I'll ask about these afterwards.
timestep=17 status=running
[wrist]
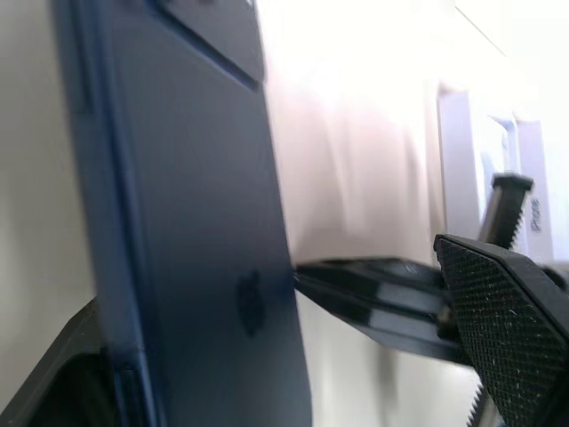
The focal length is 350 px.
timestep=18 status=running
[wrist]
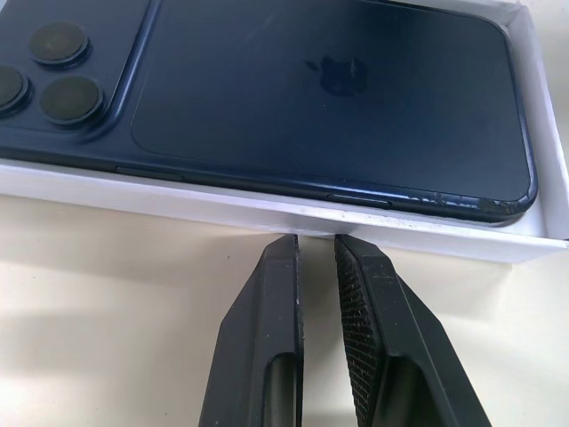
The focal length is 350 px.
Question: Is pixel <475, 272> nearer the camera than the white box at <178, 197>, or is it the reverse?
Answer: the white box at <178, 197>

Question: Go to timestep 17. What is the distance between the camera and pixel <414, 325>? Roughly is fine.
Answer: approximately 12 cm

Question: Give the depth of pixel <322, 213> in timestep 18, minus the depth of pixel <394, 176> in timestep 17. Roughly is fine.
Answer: -10 cm

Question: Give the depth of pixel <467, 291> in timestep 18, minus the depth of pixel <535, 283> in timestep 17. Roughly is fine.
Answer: 4 cm

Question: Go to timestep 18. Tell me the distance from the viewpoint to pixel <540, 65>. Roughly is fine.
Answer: approximately 11 cm

